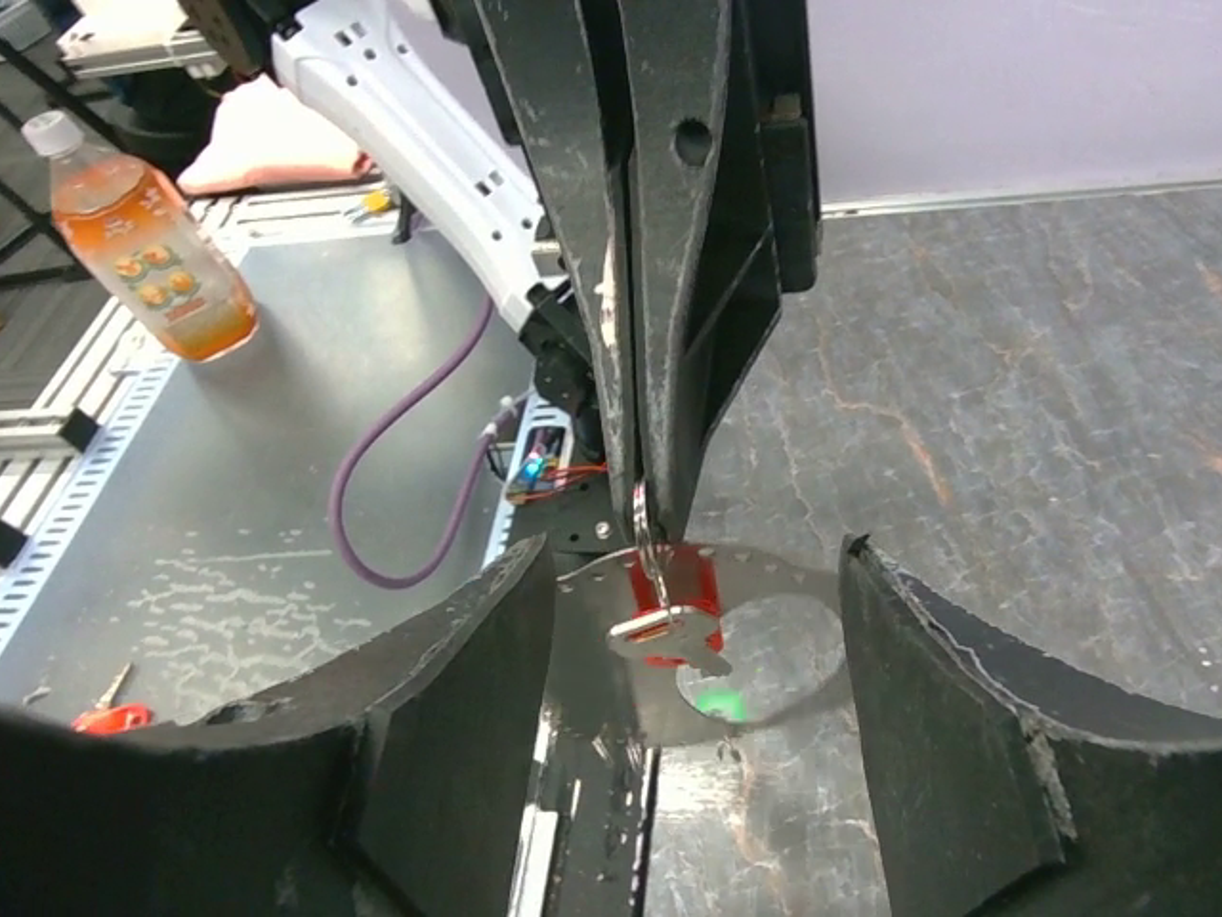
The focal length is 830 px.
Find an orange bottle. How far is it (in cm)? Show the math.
Location: (132, 234)
Edges: (88, 266), (181, 198)
Apparent size = √((181 − 88)² + (266 − 198)²) = 115 px
Real size ≈ 8.3 cm
Distance = focal length × real size ÷ apparent size = 830 × 8.3 ÷ 115 = 59.9 cm
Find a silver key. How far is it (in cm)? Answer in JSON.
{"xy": [671, 631], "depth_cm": 18.4}
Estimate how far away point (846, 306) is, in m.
0.63
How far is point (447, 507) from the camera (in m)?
0.57
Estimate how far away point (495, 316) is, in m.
0.68
